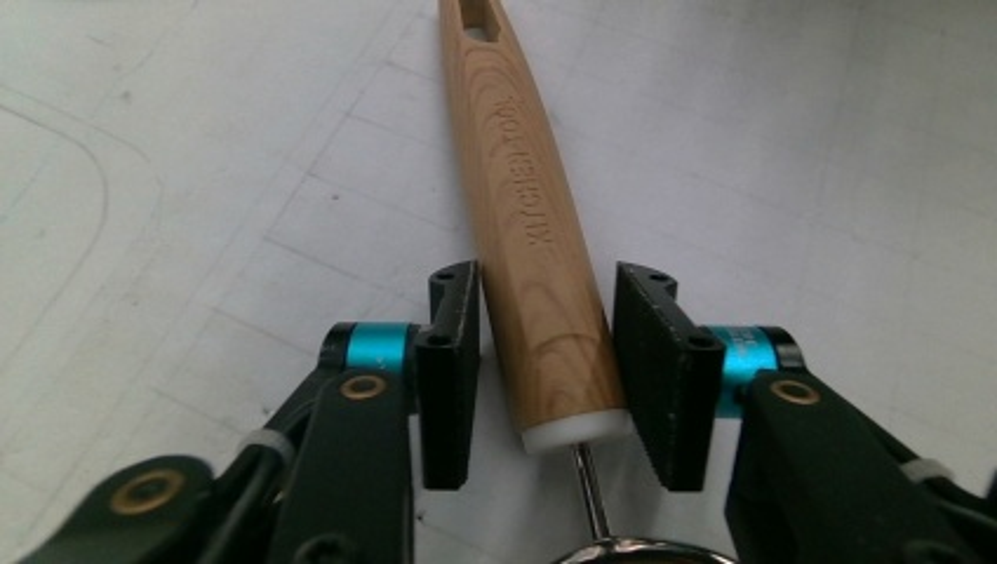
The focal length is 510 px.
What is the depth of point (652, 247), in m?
0.122
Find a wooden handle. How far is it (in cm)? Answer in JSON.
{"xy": [542, 294], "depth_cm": 8.5}
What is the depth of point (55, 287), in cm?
11.2
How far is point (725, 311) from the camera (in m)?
0.116
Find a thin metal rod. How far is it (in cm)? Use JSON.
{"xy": [584, 457], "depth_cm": 8.1}
